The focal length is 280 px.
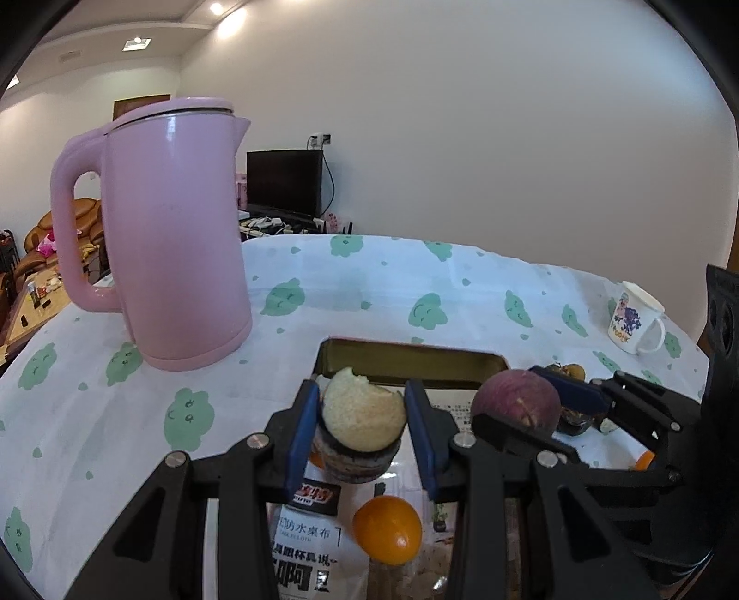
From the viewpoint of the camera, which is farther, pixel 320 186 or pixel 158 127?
pixel 320 186

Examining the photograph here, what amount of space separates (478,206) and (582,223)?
1.731ft

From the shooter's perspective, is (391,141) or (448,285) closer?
(448,285)

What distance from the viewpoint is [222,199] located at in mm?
197

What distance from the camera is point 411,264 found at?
0.370 m

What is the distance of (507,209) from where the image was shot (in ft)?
3.756

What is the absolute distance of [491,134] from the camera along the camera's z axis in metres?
1.027

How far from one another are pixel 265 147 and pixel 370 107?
3.188ft

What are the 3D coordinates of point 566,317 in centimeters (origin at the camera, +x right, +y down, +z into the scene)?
(33.5, 0.3, 37.5)

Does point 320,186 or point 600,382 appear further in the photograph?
point 320,186

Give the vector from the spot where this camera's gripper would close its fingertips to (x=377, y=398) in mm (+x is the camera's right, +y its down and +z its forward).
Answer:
(6, -2, -22)

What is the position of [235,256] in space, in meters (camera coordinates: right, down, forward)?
(-0.116, -0.054, 0.236)

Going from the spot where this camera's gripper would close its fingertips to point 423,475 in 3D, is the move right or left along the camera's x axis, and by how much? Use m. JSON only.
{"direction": "right", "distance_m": 0.019}

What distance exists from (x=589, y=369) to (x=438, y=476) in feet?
1.087

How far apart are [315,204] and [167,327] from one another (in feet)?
5.210

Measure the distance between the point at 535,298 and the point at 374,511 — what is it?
1.284 feet

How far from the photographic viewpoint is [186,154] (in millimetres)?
151

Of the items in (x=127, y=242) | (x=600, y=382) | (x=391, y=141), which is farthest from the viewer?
(x=391, y=141)

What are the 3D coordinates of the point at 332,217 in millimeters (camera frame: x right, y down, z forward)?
(-180, -604, 1653)

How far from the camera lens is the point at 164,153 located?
0.454 feet

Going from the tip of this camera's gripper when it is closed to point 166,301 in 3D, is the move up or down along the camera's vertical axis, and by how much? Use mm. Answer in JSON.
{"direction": "up", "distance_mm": 47}

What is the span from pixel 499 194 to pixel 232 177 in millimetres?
1291

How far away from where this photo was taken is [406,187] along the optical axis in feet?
4.567

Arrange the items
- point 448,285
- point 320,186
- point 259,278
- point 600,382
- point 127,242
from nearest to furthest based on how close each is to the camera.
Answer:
point 600,382 → point 127,242 → point 259,278 → point 448,285 → point 320,186

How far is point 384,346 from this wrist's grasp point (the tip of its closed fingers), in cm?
8.6

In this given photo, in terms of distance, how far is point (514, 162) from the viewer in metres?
1.029

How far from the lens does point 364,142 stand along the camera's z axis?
141.1 centimetres
